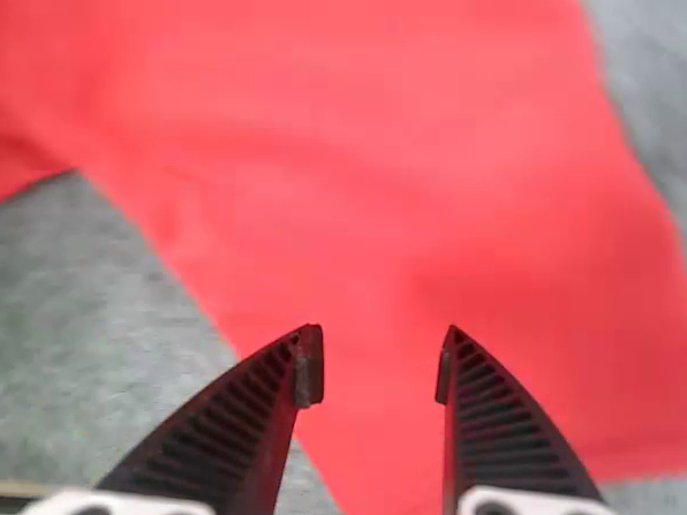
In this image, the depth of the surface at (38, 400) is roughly 20.4 cm.
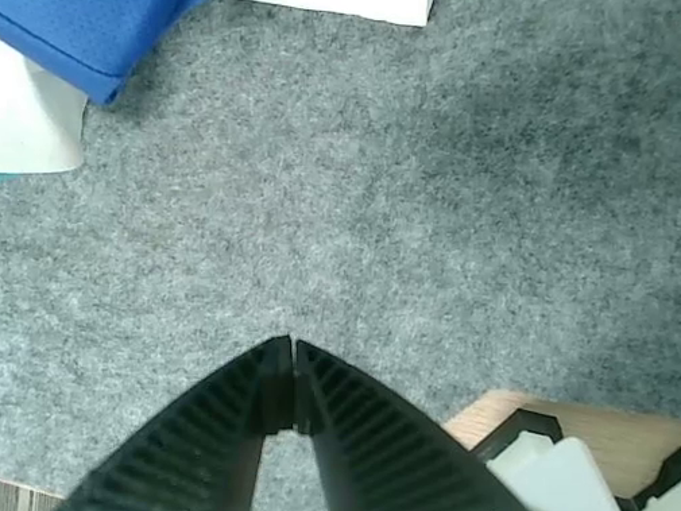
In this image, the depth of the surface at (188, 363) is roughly 22.2 cm.
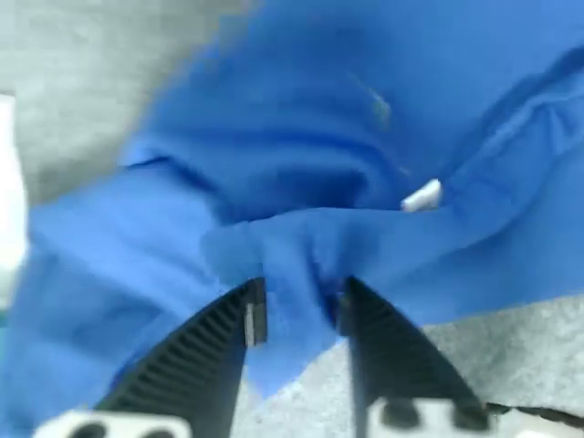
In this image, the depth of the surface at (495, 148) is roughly 15.3 cm.
